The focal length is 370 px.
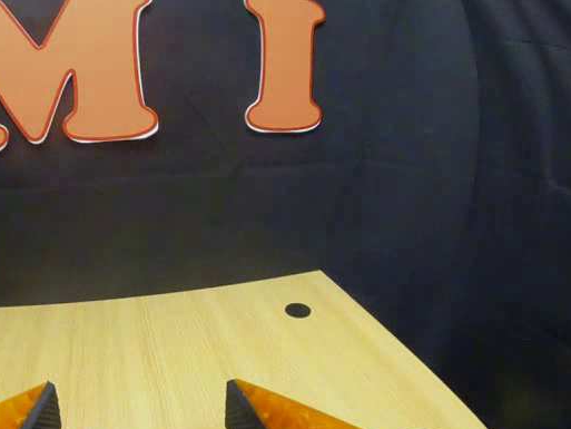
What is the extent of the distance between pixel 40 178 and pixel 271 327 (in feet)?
1.645

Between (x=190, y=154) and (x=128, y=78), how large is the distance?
176mm

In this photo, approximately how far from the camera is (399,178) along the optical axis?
837 mm

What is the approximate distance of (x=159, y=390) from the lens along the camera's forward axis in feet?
1.454

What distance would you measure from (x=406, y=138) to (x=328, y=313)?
0.470 metres

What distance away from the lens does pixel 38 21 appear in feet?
1.176

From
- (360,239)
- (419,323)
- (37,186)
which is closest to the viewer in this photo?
(37,186)

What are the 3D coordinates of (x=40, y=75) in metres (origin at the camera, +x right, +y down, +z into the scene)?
(-0.330, -0.245, 0.396)

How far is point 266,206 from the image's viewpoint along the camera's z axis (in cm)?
69.6

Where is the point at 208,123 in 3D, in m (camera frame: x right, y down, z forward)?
(-0.118, -0.171, 0.565)

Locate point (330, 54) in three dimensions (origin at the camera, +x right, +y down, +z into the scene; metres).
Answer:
(0.114, -0.332, 0.617)

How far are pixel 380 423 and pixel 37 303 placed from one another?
0.675 meters

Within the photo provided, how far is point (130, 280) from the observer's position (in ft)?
2.064

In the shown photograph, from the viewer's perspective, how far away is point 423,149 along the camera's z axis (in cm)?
84.0

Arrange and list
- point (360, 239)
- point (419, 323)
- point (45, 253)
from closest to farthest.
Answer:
point (45, 253)
point (360, 239)
point (419, 323)

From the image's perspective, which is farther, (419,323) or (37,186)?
(419,323)

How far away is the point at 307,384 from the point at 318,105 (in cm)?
53.7

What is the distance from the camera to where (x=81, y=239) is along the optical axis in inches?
21.41

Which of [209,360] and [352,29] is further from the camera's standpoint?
[352,29]

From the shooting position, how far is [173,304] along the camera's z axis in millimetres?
658

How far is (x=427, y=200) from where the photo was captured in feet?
2.918

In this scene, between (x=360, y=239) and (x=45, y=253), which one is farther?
(x=360, y=239)

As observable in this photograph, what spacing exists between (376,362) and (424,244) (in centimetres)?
42.1
